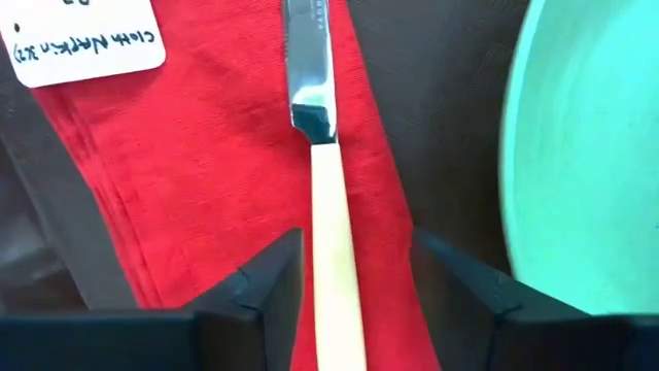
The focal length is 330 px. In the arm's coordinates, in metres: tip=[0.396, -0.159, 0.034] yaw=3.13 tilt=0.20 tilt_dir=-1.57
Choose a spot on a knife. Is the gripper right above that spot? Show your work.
Knife: at (328, 206)
Spot straight below the gripper: (358, 228)
Gap right in the picture ~ -0.011 m
Gap up in the picture ~ 0.010 m
Picture right, in the arm's axes = (cos(yaw), sin(yaw)) = (cos(3.13), sin(3.13)) = (-1.000, 0.012)
Picture up, in the arm's axes = (-sin(yaw), cos(yaw)) = (-0.012, -1.000)
Move = gap right * picture right + gap up * picture up = -0.011 * (-1.000, 0.012) + 0.010 * (-0.012, -1.000) = (0.011, -0.010) m
New position = tip + move = (0.396, -0.159) + (0.011, -0.010) = (0.407, -0.169) m
Length of the move = sqrt(0.011**2 + (-0.010)**2) = 0.015 m
Lined up (within 0.02 m)? 0.015 < 0.02, so yes
